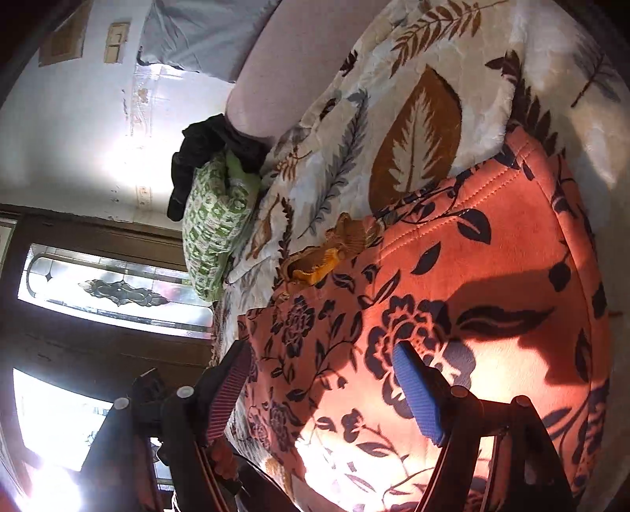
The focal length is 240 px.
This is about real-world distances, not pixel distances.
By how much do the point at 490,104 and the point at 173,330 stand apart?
1.38m

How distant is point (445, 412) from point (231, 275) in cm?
69.5

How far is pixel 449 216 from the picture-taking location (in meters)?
0.13

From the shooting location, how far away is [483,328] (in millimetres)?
103

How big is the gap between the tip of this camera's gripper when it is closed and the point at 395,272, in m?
0.08

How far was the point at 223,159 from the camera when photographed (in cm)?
58.0

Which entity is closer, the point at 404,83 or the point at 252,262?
the point at 404,83

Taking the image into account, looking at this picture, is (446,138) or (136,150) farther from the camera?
(136,150)

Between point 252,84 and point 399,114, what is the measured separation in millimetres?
366

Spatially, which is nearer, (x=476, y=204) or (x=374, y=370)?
(x=476, y=204)

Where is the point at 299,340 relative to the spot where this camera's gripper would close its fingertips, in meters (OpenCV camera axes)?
(-0.023, 0.034, 0.133)

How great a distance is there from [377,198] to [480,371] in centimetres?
19.0

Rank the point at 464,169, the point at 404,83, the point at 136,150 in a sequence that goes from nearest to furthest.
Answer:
the point at 464,169
the point at 404,83
the point at 136,150

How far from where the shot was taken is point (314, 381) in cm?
21.9

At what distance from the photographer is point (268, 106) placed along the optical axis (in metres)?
0.41

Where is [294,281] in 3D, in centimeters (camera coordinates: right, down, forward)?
(-3.3, 0.5, 32.0)

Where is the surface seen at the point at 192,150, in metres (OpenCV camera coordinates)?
(-0.356, -0.357, 0.545)

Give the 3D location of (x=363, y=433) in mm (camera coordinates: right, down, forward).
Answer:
(33, 115, 149)

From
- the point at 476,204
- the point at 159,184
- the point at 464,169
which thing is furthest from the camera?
the point at 159,184

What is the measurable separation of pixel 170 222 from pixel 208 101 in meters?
0.82

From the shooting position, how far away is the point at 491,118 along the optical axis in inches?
4.59

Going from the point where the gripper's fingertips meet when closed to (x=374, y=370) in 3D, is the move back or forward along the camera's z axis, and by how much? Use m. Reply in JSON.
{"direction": "forward", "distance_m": 0.032}

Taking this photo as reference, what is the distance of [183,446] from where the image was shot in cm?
4.9

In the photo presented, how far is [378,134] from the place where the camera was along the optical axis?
0.786 ft

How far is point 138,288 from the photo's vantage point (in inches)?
40.68

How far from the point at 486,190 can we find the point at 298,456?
0.29 m

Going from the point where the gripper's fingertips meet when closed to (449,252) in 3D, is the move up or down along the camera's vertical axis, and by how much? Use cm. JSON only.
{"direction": "up", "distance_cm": 5.2}
